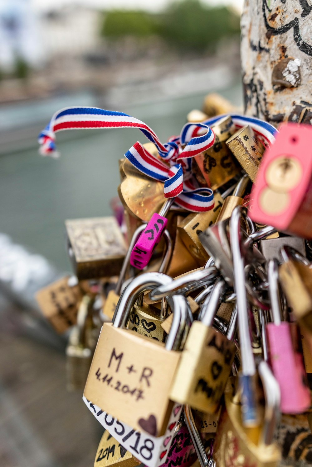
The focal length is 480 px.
Operator: How far is the magenta padlock at (149, 237) from where the picture was taken? Give it in meters. Roughly is fine. Leave out the unit.
Robot: 0.24
Operator: Seen from the camera, which is farther off, the tricolor ribbon at (167, 152) or the brass padlock at (137, 363)?
Robot: tricolor ribbon
Operator: Please determine whether the spot at (270, 2) is closer to the camera than the spot at (293, 386). Answer yes or no.
Robot: no
Operator: How far into the scene is the spot at (284, 168), counting from the camera? Give it in meters. Roughly is fine. Leave out the unit.
Robot: 0.18
Operator: Work out how far the spot at (289, 47) is from the camera's viewpoint. Give it in meters. Roughly is fine. Leave out the unit.
Robot: 0.24
